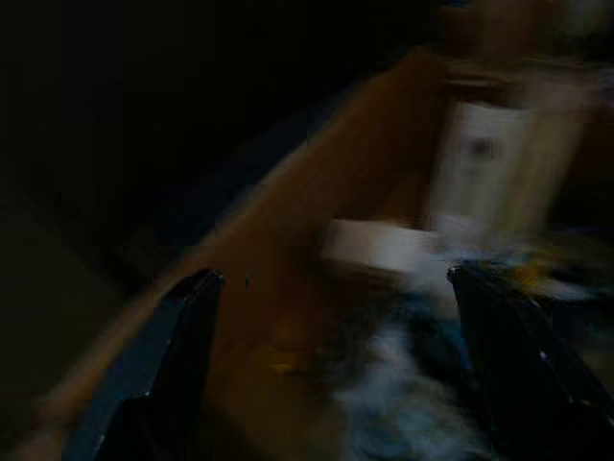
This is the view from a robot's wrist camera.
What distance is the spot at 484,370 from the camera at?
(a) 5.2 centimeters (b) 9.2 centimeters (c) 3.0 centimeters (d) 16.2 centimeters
b
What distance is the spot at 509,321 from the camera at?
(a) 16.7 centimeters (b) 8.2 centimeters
b
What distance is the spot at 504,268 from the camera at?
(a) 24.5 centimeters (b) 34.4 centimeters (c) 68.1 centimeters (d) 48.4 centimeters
b
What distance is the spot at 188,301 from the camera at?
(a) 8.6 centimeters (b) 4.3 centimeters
a
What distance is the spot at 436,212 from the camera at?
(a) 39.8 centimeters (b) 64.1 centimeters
a
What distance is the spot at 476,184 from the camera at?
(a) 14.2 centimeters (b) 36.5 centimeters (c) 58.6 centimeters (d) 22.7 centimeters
b
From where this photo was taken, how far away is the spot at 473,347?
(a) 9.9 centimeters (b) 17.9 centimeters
a
